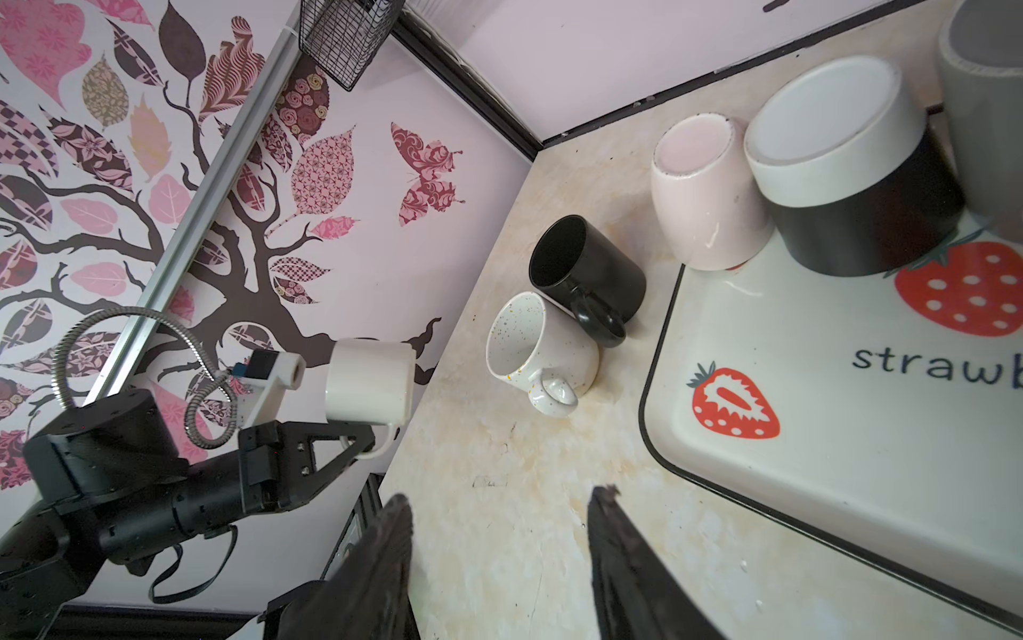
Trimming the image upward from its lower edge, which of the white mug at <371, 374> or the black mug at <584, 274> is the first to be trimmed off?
the white mug
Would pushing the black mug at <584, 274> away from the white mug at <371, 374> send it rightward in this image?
yes
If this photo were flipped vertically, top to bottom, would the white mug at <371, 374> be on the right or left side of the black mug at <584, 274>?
left
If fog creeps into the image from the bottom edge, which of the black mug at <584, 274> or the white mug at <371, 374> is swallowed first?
the white mug
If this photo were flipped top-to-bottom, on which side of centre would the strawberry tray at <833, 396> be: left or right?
right
